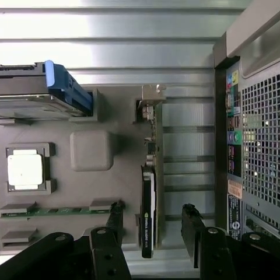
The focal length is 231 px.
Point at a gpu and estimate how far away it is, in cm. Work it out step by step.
Pixel: (148, 198)
Edge pixels: (147, 258), (148, 167)
Span in the image = √((148 - 147)² + (258 - 167)²) = 91 px
True span ≈ 9.3 cm
Distance = focal length · true span / span in the image = 231 · 9.3 / 91 = 23.6 cm
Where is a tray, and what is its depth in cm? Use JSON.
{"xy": [91, 150], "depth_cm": 16.0}
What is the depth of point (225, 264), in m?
0.08
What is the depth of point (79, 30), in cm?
30.1
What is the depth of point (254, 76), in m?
0.23
